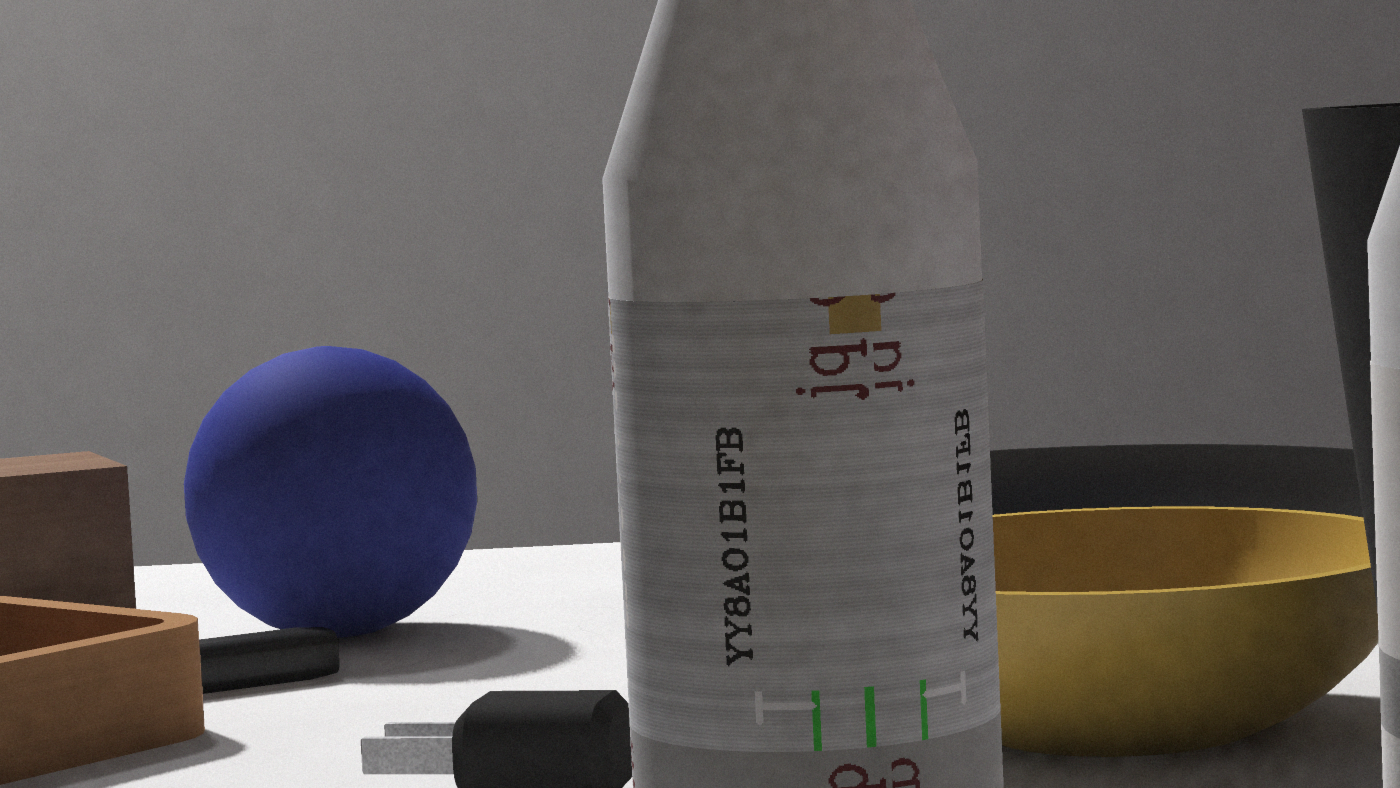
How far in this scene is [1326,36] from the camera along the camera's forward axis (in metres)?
3.71

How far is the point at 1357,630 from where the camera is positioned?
550 millimetres

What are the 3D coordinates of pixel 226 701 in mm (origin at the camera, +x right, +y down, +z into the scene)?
(-98, 63, 660)

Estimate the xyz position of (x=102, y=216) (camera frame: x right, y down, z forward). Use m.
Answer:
(-0.641, -0.191, 3.439)

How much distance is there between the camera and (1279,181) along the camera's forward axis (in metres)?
3.71

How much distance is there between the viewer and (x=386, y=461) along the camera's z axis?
705 millimetres

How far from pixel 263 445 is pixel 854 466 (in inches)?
12.93

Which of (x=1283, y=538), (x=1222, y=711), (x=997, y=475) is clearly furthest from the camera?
(x=997, y=475)

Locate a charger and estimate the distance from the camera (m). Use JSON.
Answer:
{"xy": [515, 742], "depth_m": 0.538}

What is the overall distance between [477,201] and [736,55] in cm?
313.7

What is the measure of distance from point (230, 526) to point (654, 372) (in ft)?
1.05

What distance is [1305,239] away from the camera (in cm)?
372.4

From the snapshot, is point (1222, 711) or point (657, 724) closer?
point (657, 724)

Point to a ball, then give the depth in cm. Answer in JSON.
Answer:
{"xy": [330, 491], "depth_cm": 70.1}

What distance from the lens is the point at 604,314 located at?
356.0 centimetres

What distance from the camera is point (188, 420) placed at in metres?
3.48

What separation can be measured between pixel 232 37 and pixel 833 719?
10.257 feet

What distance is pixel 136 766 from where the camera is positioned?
0.60 m

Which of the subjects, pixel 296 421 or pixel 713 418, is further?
pixel 296 421
